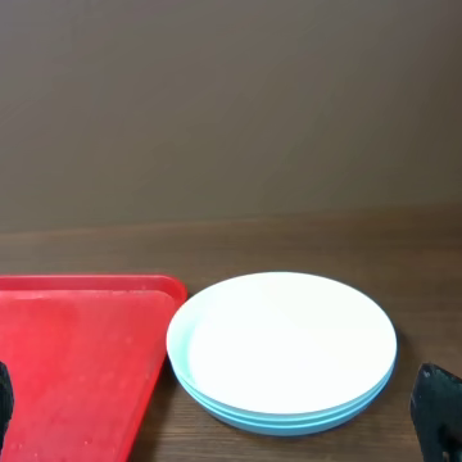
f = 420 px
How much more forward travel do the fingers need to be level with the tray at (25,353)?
The tray at (25,353): 23.6 centimetres.
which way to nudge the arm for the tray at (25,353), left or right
For the tray at (25,353), it's left.
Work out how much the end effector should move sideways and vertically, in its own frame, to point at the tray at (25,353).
It's 17.9 centimetres to the left and 19.9 centimetres down in the gripper's frame.
